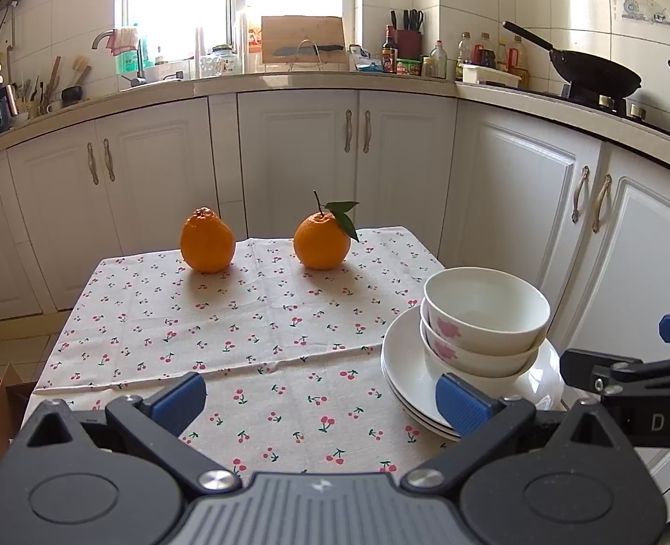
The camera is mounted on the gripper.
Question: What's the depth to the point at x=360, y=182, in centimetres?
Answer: Roughly 120.2 cm

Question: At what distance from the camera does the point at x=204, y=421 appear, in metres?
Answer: Roughly 0.286 m

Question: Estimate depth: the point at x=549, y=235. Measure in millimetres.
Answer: Roughly 824 mm

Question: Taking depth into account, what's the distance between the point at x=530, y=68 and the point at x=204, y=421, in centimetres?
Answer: Roughly 173.7 cm

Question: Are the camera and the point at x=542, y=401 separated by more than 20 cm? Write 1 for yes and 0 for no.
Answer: 1

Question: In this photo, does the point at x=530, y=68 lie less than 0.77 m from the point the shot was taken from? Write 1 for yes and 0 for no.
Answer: 0

